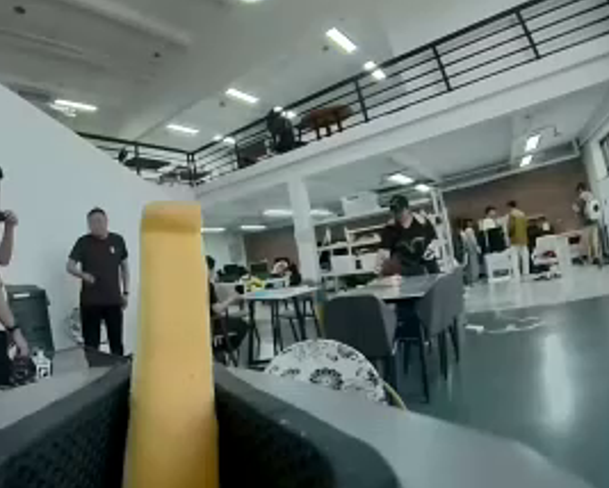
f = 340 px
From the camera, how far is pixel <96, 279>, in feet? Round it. The depth is 8 ft.
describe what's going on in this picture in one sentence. several people are standing and sitting around a big open workspace with a mezzanine above, seen past a yellow upright piece close to the camera.
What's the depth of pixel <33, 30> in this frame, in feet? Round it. It's roughly 12 ft from the lens.
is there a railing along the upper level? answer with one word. yes
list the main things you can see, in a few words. people, tables, chairs, shelves, ceiling lights
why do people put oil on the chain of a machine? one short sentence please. oil cuts down friction and wear so the chain runs smoothly.
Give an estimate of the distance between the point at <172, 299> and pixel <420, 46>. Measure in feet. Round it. I get 18 ft.
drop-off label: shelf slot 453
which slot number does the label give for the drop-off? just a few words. slot 453
